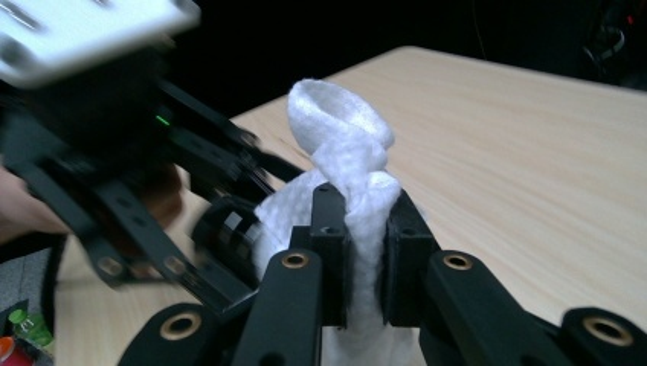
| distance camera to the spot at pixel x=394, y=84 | 49.7 centimeters |
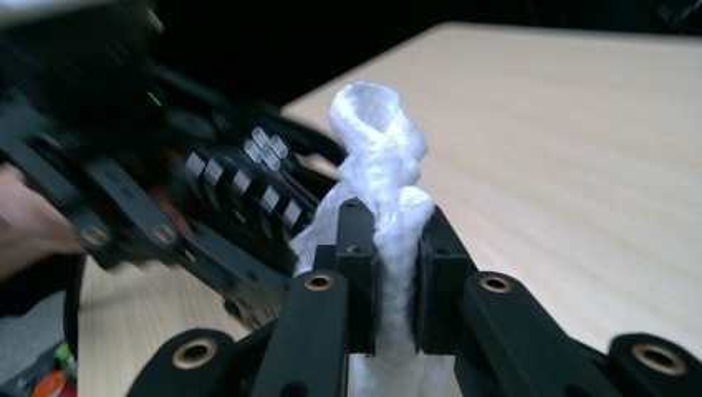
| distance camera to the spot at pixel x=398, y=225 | 8.4 centimeters |
